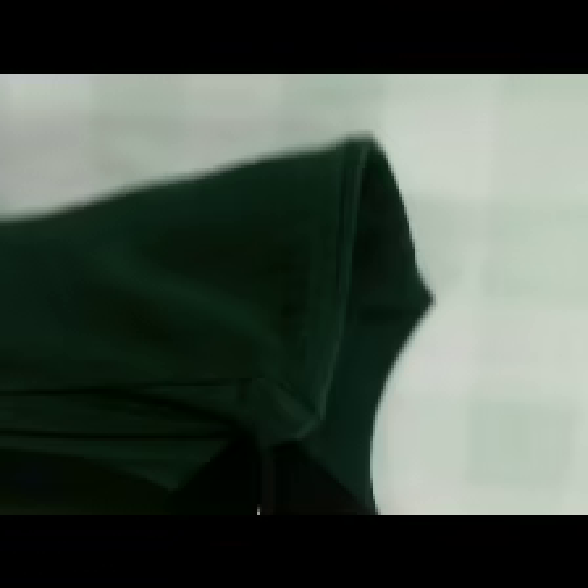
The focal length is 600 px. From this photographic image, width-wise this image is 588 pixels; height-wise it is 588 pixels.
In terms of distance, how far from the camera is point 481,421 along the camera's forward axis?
0.825 feet

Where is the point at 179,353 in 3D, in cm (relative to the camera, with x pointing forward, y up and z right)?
(26.5, -1.2, -3.3)

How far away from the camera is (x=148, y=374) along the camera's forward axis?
0.875ft

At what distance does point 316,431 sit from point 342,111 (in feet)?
0.436

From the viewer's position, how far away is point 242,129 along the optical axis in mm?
249

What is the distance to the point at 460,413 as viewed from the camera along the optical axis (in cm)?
25.2

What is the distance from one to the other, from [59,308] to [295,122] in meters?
0.130

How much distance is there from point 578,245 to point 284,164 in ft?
0.389

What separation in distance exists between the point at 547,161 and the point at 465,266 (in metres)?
0.048

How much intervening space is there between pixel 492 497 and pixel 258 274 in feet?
0.453

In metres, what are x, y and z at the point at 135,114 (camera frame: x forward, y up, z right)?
(0.257, 0.091, -0.051)

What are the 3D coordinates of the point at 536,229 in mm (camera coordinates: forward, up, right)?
(232, 37, 108)

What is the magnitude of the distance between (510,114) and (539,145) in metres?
0.016

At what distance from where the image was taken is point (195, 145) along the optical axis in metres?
0.254

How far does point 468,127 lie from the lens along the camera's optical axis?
231mm

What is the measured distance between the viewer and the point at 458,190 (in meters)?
0.236

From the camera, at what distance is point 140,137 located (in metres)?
0.258

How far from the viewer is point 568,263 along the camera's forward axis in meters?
0.233
